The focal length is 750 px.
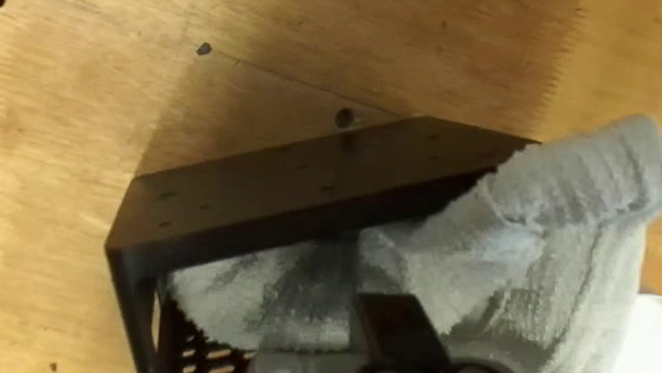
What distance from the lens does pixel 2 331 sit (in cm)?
33.1

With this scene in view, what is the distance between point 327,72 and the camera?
34.0 centimetres

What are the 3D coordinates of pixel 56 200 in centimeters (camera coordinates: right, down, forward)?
(-12.3, 0.6, 32.6)

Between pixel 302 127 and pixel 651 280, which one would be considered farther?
pixel 651 280

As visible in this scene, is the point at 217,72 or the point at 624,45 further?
the point at 624,45

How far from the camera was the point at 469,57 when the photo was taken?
13.84 inches

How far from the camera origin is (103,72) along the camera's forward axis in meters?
0.321

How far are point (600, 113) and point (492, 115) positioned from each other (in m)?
0.052

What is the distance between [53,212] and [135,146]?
0.048 m

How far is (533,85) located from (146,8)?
17.7 centimetres

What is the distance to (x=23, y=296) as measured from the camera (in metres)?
0.330

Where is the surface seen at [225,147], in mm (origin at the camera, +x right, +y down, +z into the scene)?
(-48, -18, 337)

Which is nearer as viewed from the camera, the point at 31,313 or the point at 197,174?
the point at 197,174

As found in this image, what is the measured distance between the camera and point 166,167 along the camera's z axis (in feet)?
1.094

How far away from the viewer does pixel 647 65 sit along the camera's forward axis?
1.207ft

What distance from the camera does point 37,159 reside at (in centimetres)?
32.2

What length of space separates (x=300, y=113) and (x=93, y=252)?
11.3 cm
